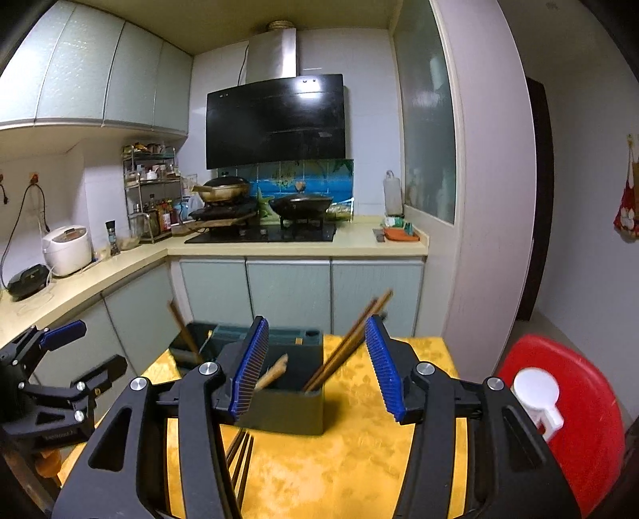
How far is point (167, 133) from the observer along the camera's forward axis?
1184 millimetres

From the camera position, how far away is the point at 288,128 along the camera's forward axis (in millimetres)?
1219

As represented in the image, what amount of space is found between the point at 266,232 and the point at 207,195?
0.37m

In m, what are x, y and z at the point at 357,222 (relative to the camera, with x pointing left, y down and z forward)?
(-0.243, -0.244, 1.464)

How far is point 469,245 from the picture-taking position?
626 mm

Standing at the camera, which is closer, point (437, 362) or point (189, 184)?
point (437, 362)

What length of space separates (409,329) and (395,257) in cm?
35.9

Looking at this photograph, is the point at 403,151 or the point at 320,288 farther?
the point at 403,151

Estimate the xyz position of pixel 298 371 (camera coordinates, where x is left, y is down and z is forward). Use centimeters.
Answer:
(2.6, 14.9, 31.4)

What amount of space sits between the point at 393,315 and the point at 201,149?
155.8cm

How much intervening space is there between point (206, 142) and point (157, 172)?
1.181 ft

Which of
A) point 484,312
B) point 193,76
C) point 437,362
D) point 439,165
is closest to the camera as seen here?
point 437,362

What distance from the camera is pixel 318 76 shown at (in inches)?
43.14

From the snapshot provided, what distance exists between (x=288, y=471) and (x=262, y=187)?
4.819ft

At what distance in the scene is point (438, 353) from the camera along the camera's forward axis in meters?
0.48

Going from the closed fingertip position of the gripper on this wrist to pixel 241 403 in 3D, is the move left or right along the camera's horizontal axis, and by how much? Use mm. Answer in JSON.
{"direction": "left", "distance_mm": 26}

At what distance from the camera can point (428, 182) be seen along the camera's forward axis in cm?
91.2

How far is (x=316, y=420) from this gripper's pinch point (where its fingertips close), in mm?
246

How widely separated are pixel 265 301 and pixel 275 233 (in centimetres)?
33.9

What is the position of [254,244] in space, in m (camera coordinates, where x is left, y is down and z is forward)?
(0.267, -0.075, 1.035)

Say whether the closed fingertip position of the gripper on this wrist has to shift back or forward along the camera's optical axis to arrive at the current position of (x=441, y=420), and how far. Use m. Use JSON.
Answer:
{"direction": "back", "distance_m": 0.077}

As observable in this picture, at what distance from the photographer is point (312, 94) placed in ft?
3.74

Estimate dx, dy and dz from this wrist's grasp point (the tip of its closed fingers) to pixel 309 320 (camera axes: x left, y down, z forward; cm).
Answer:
(3.3, 22.3, 94.8)

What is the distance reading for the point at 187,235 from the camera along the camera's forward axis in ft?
4.27

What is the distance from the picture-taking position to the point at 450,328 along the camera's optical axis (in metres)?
0.72

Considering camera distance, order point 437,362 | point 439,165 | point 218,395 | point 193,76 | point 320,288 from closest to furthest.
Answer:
point 218,395, point 437,362, point 439,165, point 320,288, point 193,76

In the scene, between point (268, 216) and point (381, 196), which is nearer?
point (381, 196)
